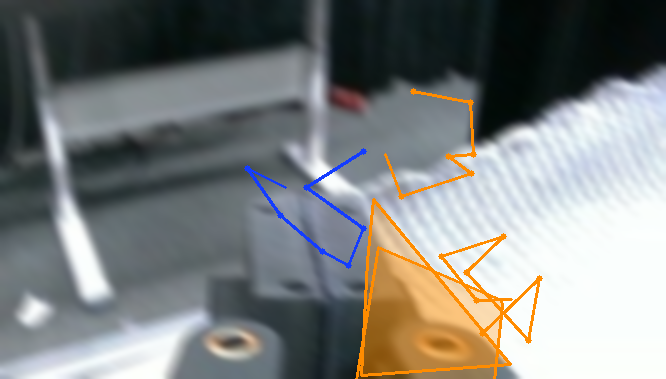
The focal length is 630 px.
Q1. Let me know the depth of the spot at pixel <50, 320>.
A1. 1.29 meters

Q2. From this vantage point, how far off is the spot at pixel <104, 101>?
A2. 1.51 meters

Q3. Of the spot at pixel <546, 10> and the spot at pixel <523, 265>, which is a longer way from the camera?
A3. The spot at pixel <546, 10>

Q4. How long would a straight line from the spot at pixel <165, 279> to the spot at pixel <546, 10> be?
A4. 1.03 meters

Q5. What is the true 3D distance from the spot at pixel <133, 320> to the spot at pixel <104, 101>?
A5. 0.56 meters

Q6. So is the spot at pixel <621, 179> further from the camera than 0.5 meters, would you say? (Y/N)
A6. N

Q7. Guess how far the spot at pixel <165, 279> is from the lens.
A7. 1.44 meters

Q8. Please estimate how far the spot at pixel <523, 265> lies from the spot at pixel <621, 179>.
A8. 0.04 meters

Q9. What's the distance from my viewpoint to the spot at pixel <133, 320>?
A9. 1.32 meters

